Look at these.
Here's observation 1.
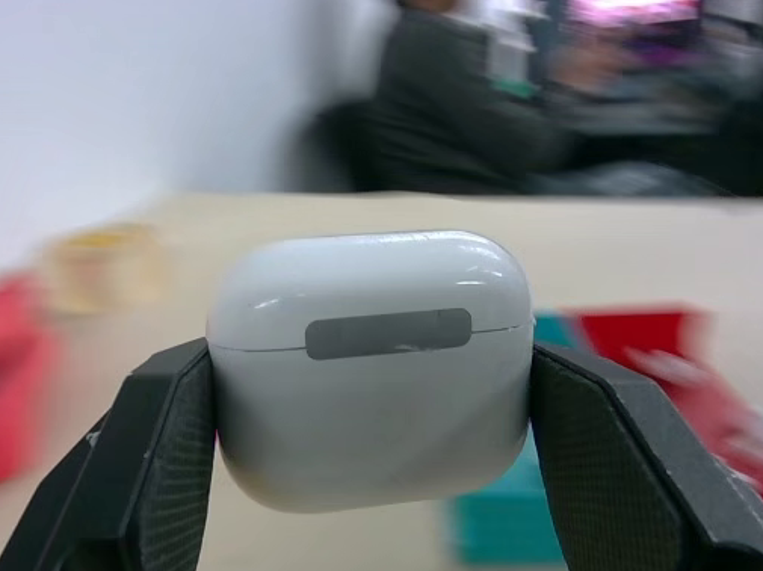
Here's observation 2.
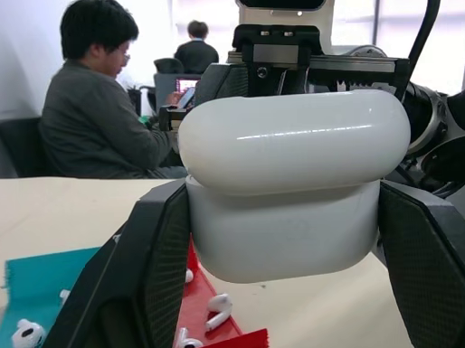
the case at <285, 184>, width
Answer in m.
0.049

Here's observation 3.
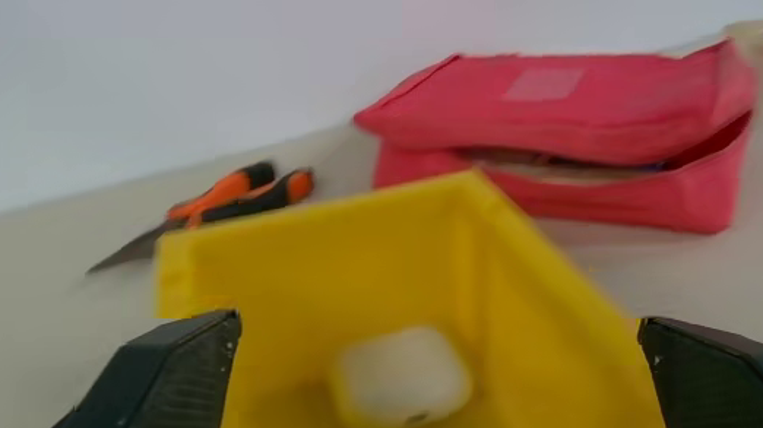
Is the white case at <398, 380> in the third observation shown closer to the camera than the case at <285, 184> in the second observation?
no

